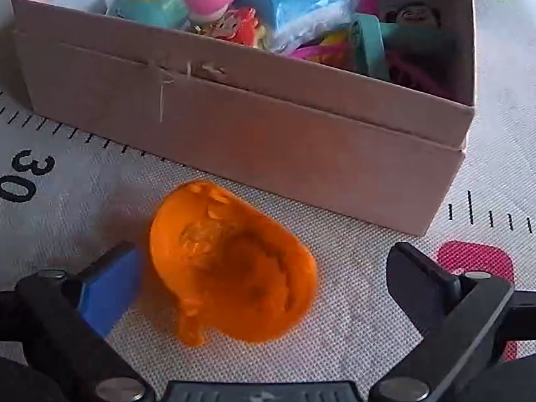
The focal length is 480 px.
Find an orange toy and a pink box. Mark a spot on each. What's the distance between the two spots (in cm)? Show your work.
Orange toy: at (237, 266), depth ≈ 15.0 cm
Pink box: at (255, 111), depth ≈ 17.4 cm
Gap in the image plane ≈ 5.1 cm
Depth gap = 17.4 − 15.0 = 2.4 cm
Straight-line distance = √(gap in the image plane² + depth gap²) = √(5.1² + 2.4²) = 5.6 cm
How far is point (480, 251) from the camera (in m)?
0.184
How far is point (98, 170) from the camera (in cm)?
20.8
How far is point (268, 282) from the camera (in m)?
0.142
